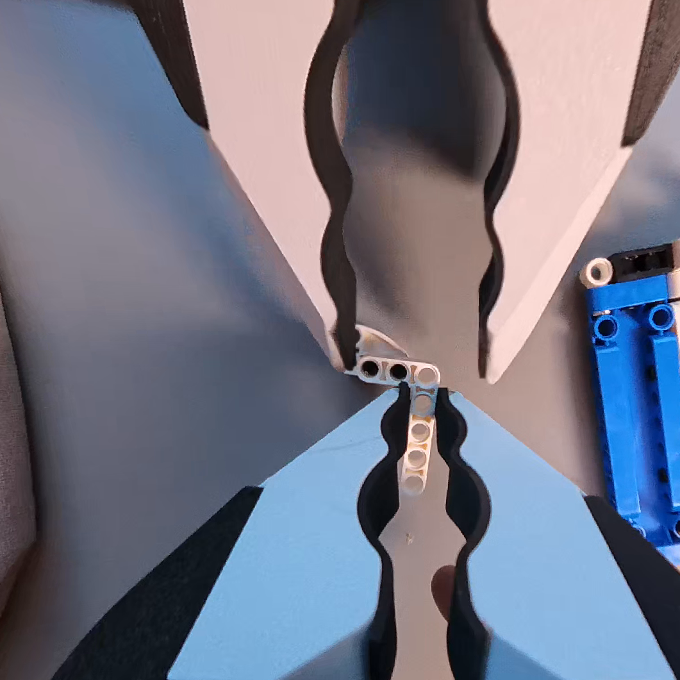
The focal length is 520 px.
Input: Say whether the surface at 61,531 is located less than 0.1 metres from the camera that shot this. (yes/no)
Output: No
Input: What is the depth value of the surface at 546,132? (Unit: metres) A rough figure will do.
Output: Roughly 0.09 metres
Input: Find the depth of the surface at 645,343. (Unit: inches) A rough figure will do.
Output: Roughly 6 inches
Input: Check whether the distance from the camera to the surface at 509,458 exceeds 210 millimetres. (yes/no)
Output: No
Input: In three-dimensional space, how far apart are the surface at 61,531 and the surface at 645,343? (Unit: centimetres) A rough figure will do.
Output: Roughly 20 centimetres
